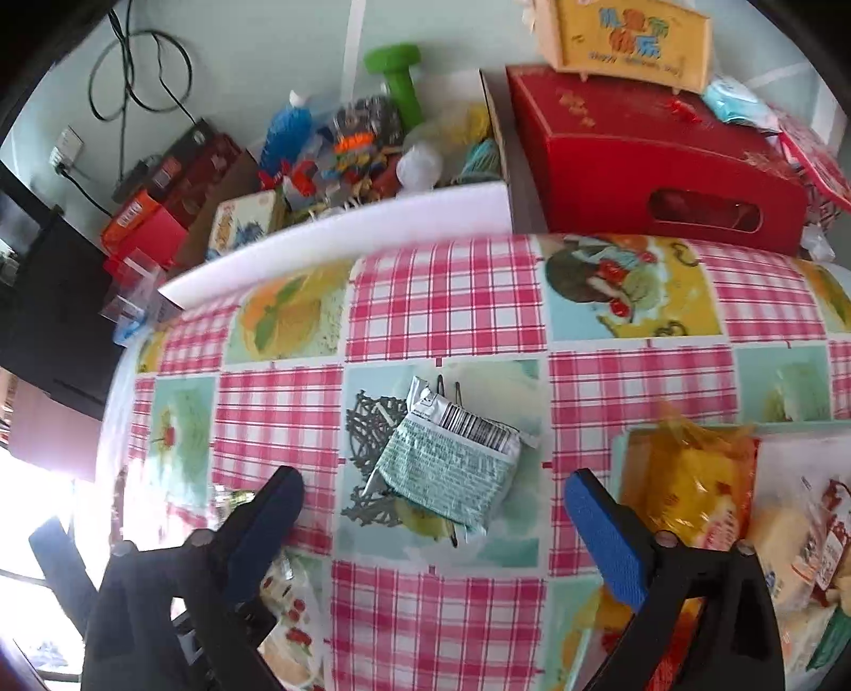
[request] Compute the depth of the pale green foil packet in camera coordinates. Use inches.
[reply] The pale green foil packet sits 6 inches from the camera.
